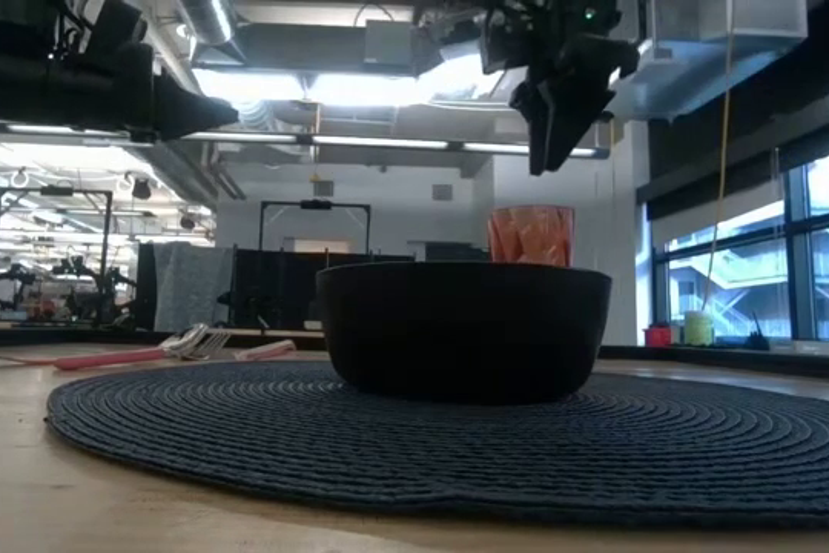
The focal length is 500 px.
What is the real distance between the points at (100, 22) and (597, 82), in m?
0.418
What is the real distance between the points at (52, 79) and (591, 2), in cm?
46.1
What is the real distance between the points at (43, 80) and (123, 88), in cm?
9.2
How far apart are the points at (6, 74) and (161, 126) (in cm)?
11.9
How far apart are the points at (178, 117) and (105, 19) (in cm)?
9.3
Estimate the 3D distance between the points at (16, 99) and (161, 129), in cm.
11.2
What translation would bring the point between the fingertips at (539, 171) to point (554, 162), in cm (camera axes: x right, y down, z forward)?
0.3, -0.2, -3.1
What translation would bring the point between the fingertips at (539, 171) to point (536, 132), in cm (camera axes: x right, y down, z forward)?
0.5, -4.4, 2.2
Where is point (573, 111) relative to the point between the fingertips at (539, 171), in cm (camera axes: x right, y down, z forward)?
1.3, -4.3, -4.5
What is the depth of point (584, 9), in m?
0.440
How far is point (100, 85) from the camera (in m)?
0.422
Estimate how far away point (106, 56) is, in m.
0.419
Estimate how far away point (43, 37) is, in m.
0.433
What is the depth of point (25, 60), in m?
0.407
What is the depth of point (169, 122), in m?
0.449
